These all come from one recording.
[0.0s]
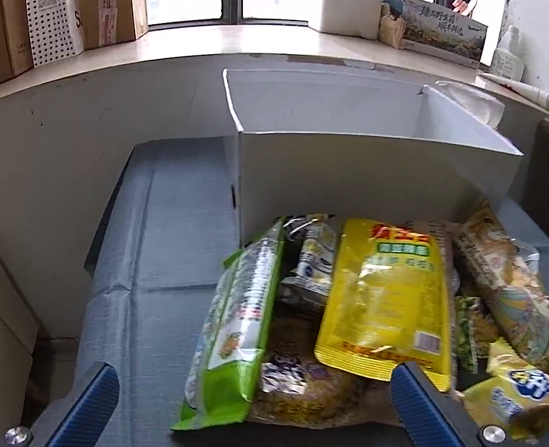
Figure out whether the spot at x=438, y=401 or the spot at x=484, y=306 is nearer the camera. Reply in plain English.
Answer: The spot at x=438, y=401 is nearer the lens.
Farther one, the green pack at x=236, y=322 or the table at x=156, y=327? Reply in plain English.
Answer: The table, it's more distant.
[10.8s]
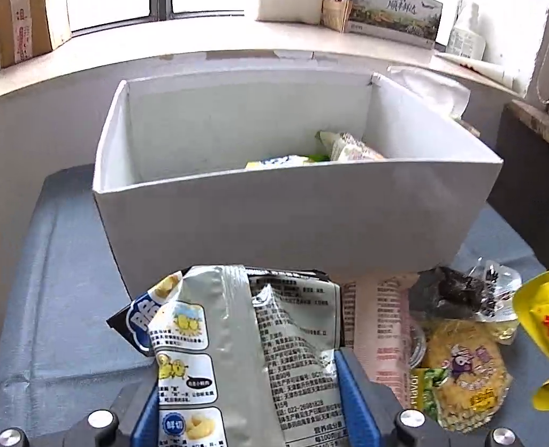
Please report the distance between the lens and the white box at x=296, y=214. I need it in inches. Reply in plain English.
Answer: Around 7.3 in.
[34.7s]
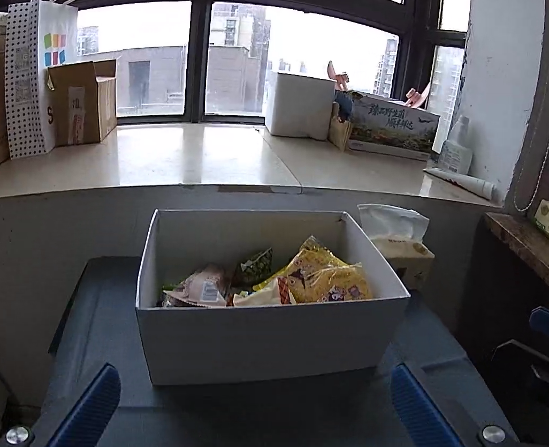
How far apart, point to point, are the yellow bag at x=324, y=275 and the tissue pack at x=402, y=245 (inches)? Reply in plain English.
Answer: Estimated: 7.8 in.
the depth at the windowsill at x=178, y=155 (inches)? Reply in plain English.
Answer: I'd say 25.7 in.
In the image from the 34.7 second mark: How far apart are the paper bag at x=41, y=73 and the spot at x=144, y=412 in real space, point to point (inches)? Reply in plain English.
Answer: Best guess: 29.5 in.
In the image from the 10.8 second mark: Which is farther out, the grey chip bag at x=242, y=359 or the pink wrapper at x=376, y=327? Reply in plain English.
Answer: That's the pink wrapper.
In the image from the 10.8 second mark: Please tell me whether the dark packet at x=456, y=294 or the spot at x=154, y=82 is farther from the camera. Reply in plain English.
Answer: The spot at x=154, y=82 is deeper.
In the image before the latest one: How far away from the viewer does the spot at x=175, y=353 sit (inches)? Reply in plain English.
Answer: 3.7 in.
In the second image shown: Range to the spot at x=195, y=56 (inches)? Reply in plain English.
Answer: Maybe 14.0 in.
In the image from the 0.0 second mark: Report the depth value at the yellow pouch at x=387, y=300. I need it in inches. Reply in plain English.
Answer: Estimated at 7.7 in.
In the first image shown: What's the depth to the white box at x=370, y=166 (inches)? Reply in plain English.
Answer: The camera is 9.8 in from the white box at x=370, y=166.
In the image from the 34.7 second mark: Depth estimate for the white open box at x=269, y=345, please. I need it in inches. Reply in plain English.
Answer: Maybe 12.6 in.
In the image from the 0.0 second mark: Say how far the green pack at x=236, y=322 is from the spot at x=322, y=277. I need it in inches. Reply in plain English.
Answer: I get 2.5 in.
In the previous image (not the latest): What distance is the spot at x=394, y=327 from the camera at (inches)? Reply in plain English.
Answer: Depth: 6.8 in.
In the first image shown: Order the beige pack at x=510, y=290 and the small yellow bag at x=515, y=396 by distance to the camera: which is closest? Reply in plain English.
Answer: The small yellow bag, by the look of it.
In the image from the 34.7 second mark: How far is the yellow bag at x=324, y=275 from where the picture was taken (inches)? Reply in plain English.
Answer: Approximately 15.7 in.
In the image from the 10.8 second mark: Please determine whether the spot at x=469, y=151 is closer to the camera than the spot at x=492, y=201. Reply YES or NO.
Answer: YES
